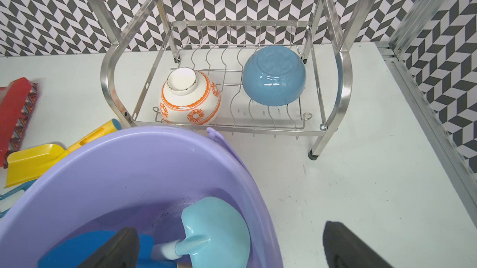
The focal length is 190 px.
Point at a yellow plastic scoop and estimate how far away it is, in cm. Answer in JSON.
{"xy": [32, 161], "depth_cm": 35.3}
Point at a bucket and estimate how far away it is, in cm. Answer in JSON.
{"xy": [129, 180], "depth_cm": 20.5}
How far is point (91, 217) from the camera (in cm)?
19.2
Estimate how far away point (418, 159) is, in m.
0.321
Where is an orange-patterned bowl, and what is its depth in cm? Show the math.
Location: (190, 99)
Endpoints: (160, 94), (220, 97)
Span in the image = √((220 - 160)² + (97 - 94)²) = 60 px
True span ≈ 9.8 cm
Distance = focal length · true span / span in the image = 190 · 9.8 / 60 = 31.0 cm
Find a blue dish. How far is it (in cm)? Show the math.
Location: (274, 72)
Endpoints: (242, 76), (305, 76)
Span in the image = 305 - 242 = 63 px
True span ≈ 10.2 cm
Distance = focal length · true span / span in the image = 190 · 10.2 / 63 = 30.8 cm
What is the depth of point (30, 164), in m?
0.351
